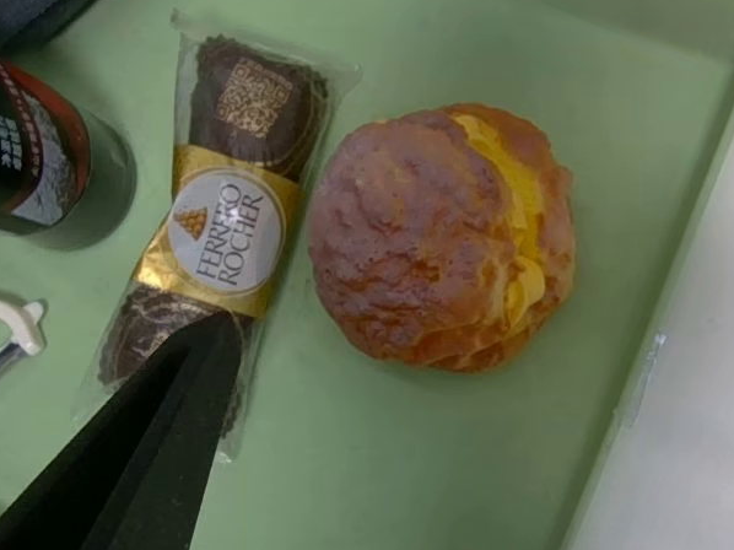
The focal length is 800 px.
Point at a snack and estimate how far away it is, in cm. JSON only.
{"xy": [443, 247], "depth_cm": 19.6}
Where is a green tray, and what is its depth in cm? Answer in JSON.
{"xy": [389, 515], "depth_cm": 25.0}
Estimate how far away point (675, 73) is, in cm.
24.9
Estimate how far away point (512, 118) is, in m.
0.223
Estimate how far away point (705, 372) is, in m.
0.241
